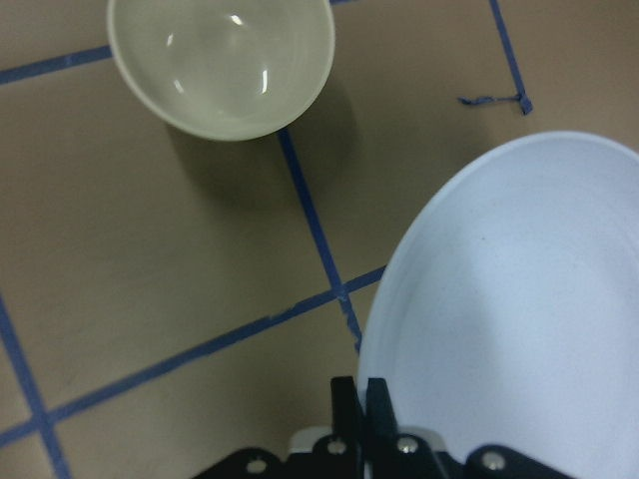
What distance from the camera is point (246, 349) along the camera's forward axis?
1.230ft

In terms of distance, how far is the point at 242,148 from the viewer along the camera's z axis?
0.381 meters

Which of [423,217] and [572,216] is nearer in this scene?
[423,217]

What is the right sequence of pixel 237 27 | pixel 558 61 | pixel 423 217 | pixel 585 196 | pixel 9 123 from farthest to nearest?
1. pixel 558 61
2. pixel 237 27
3. pixel 9 123
4. pixel 585 196
5. pixel 423 217

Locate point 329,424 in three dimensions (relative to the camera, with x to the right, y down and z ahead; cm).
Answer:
(0.7, 15.6, 39.3)

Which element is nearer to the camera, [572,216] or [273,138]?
[572,216]

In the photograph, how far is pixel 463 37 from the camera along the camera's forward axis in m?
0.444

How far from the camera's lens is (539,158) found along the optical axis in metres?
0.203

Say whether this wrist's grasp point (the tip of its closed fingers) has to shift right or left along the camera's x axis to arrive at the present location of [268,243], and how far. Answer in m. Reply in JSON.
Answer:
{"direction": "left", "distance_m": 0.057}

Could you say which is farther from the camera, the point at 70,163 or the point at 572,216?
the point at 70,163

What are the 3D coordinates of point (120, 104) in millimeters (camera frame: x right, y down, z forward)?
(-156, -106, 357)

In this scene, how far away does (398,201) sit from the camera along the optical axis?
0.418m

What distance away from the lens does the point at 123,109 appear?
35.7cm

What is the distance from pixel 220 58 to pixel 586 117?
1.224ft

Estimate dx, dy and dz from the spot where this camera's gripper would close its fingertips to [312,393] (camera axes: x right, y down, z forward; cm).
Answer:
(-2.1, 7.0, 22.7)

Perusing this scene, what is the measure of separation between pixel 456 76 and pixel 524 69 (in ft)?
0.258

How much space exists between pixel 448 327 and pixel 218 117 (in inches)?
9.75

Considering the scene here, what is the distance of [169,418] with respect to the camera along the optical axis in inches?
14.03

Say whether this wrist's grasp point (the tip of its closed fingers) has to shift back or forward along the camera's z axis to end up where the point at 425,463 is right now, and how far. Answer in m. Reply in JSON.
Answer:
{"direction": "back", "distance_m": 0.054}

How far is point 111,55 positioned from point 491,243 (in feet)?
1.037

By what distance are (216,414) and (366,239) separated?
19.0cm

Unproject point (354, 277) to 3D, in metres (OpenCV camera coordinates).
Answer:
(0.029, 0.032, 0.403)

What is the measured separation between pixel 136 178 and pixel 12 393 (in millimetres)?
178

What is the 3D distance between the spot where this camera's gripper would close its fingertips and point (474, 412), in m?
0.068

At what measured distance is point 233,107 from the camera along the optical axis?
36.7cm

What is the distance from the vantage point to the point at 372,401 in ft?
0.460

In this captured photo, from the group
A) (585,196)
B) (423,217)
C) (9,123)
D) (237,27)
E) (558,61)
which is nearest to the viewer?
(423,217)
